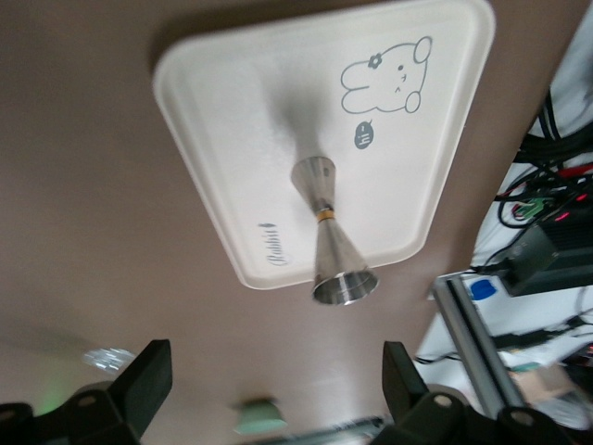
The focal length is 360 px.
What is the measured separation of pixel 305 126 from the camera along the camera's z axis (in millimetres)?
277

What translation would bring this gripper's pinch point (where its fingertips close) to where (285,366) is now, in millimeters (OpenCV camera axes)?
(-18, 233, 591)

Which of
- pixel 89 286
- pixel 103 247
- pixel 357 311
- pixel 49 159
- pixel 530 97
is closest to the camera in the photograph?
pixel 49 159

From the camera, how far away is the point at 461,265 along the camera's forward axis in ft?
1.679

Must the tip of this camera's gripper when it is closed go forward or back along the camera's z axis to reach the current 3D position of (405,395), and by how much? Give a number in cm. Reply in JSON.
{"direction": "back", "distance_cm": 4.6}

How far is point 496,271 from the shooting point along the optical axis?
0.528 metres

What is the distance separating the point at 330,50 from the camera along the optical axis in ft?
0.760

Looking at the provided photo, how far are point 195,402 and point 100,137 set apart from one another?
0.784 metres

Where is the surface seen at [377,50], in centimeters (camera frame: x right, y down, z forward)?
(5.2, -11.7, 23.7)

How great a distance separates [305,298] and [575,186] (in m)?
0.349

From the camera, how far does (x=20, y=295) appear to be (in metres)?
0.386

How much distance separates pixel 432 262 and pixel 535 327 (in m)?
0.617

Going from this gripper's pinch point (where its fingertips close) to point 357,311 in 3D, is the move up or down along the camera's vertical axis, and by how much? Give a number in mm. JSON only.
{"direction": "down", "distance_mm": 77}

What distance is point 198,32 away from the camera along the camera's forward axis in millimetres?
210

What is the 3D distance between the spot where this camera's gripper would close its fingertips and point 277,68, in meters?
0.180

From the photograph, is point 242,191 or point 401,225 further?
point 401,225

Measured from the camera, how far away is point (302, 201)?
13.61 inches

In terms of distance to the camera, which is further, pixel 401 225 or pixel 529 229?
pixel 529 229

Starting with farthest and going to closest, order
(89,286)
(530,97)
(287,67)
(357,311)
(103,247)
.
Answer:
(357,311), (89,286), (103,247), (530,97), (287,67)

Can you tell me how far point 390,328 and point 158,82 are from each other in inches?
23.54

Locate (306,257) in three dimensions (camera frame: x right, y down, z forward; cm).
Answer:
(0.8, 3.6, 42.5)

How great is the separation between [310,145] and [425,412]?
0.227 meters

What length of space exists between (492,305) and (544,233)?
1.002 feet

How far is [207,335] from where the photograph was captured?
557 mm

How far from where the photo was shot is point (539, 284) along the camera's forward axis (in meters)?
0.501

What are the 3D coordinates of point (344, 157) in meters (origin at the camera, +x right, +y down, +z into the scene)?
(0.038, -0.060, 0.309)

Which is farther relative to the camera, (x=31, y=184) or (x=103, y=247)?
(x=103, y=247)
